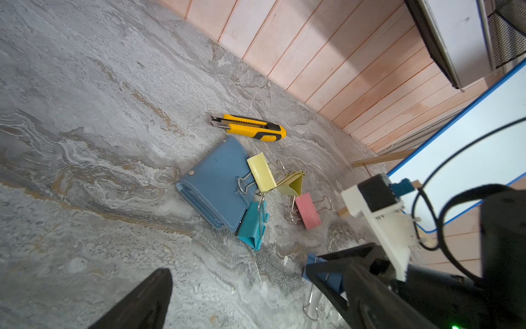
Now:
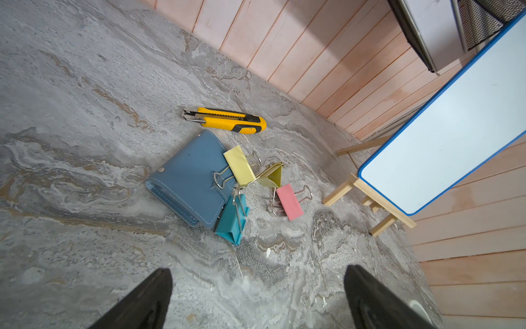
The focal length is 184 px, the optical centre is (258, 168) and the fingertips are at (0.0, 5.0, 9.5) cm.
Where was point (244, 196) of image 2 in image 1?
[264, 202]
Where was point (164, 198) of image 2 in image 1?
[192, 200]
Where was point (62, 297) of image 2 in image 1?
[101, 288]
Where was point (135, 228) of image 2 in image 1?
[165, 227]
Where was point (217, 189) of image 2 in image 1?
[240, 194]
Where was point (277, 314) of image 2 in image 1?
[293, 323]
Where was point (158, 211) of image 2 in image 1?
[185, 212]
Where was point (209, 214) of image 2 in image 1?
[232, 218]
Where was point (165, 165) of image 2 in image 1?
[194, 168]
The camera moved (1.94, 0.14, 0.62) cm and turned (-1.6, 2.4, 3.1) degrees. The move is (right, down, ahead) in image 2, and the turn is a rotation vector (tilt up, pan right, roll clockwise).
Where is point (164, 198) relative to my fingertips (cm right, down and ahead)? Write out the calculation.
In image 1: (192, 200)
Lens distortion: small
Corrected for the turn = (192, 200) rotated by (1.6, -2.4, -3.1) degrees = (185, 199)
Parallax in x = 185 - 164 = 21 px
Pixels from centre = 185 - 258 = -73 px
Depth = (focal length * move right - pixels from centre * move ahead) / parallax = (184 * 1.94 - (-73) * 0.62) / 21 = (356.96 - (-45.26)) / 21 = 402.22 / 21 = 19.2 cm
Right of the camera = (x - centre x) * depth / focal length = (164 - 258) * 19.2 / 184 = -9.8 cm
Down from the camera = (y - centre y) * depth / focal length = (198 - 168) * 19.2 / 184 = 3.1 cm
From the fingertips = (right, down, depth) - fingertips = (-9.8, 3.1, 19.2) - (0.0, 5.0, 9.5) = (-9.8, -1.9, 9.7) cm
Between the fingers? no
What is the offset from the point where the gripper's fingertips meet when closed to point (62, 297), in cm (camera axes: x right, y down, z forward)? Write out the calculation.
In image 1: (101, 288)
Lens distortion: small
Corrected for the turn = (101, 288) rotated by (1.6, -2.4, -3.1) degrees = (97, 294)
Parallax in x = 97 - 62 = 35 px
Pixels from centre = 97 - 258 = -161 px
Depth = (focal length * move right - pixels from centre * move ahead) / parallax = (184 * 1.94 - (-161) * 0.62) / 35 = (356.96 - (-99.82)) / 35 = 456.78 / 35 = 13.1 cm
Right of the camera: about -14.0 cm
Down from the camera: about 8.7 cm
From the fingertips = (right, down, depth) - fingertips = (-14.0, 8.7, 13.1) - (0.0, 5.0, 9.5) = (-14.0, 3.7, 3.6) cm
Between the fingers? no
